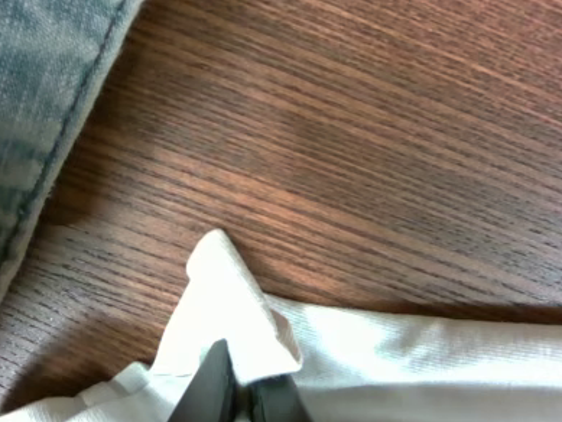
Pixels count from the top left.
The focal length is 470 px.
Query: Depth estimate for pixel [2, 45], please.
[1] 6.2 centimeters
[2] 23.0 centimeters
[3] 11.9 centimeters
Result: [1]
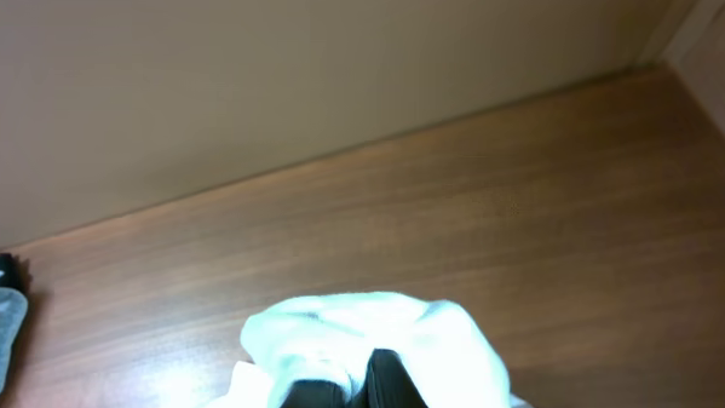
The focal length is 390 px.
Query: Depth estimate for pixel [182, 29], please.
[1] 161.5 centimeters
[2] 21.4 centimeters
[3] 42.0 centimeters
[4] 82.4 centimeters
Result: [3]
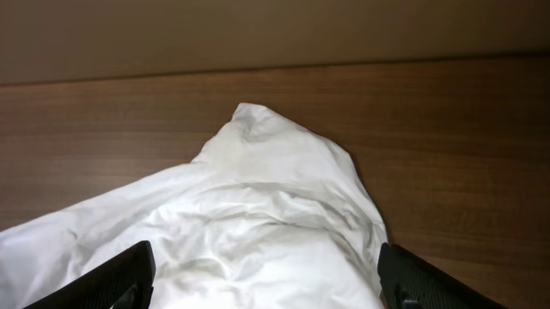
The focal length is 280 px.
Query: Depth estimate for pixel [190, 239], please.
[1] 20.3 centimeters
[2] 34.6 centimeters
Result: [2]
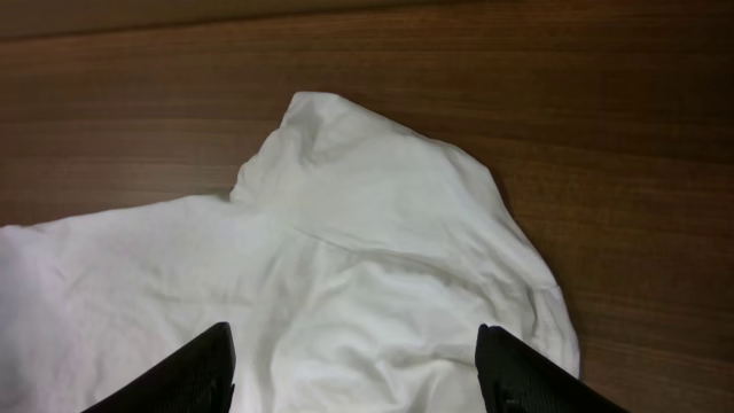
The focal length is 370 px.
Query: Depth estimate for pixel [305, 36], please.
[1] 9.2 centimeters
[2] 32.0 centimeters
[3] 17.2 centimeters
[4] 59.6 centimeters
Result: [2]
